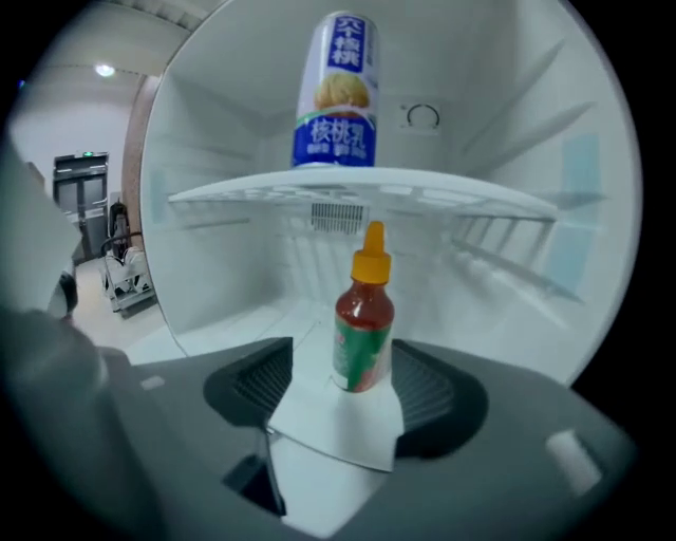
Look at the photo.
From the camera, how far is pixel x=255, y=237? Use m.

0.305 m, roughly.

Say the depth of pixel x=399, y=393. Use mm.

80 mm.

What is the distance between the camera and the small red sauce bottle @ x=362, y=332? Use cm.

Looks like 12.4 cm.

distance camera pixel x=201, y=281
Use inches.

Depth: 8.4 in.

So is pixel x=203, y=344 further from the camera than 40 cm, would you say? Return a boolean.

False

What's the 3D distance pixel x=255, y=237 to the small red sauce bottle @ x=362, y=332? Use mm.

About 290 mm apart.

